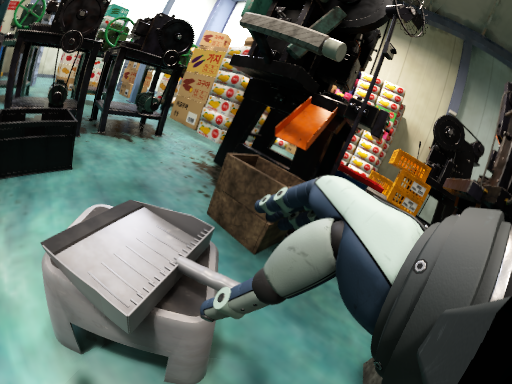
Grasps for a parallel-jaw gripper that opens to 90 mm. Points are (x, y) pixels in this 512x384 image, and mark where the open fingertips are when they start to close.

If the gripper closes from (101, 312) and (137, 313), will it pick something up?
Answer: No

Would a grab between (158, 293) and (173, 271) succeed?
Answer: No

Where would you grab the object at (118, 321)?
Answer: [[162, 269], [170, 295]]

